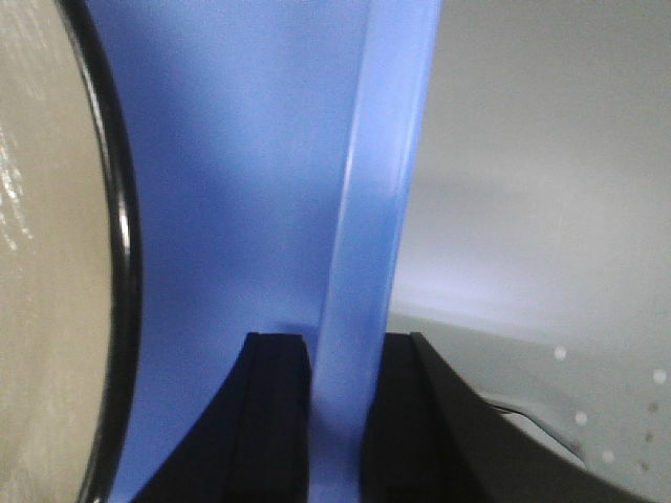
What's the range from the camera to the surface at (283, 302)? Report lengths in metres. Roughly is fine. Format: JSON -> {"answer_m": 0.16}
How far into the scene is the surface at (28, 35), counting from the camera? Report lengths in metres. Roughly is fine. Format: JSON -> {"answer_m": 0.11}
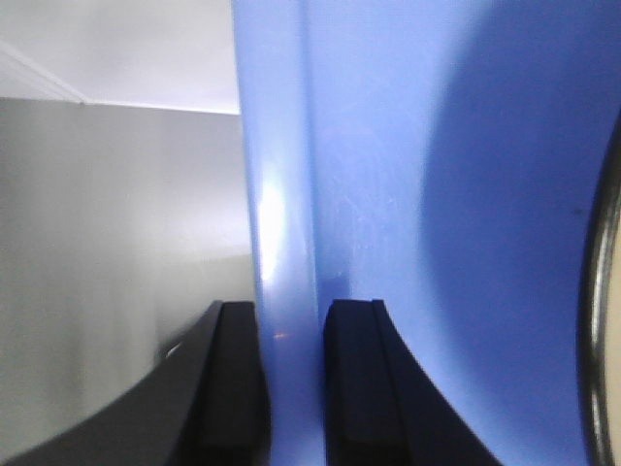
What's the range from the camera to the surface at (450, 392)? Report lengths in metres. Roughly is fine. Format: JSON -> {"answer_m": 0.16}
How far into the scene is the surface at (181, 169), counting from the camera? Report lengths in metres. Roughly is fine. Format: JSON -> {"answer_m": 1.01}
